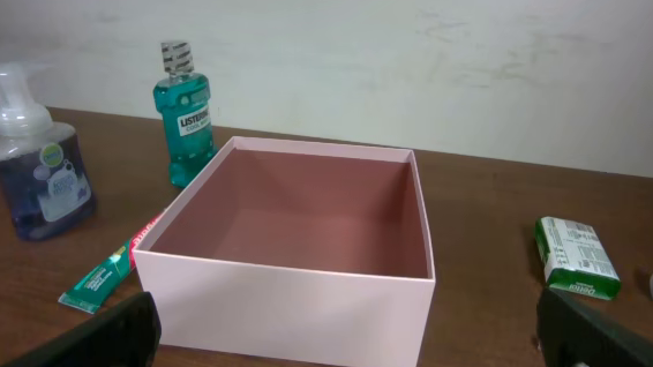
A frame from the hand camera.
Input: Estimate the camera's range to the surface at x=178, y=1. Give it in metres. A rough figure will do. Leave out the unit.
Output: 0.59
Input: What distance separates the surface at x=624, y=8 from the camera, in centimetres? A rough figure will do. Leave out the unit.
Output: 45
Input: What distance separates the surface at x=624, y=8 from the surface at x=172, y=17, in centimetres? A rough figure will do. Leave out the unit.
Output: 65
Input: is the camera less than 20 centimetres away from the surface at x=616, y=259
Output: No.
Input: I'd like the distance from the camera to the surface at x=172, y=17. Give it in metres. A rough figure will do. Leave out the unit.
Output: 0.61
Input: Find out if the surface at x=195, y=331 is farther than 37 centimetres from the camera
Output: No.
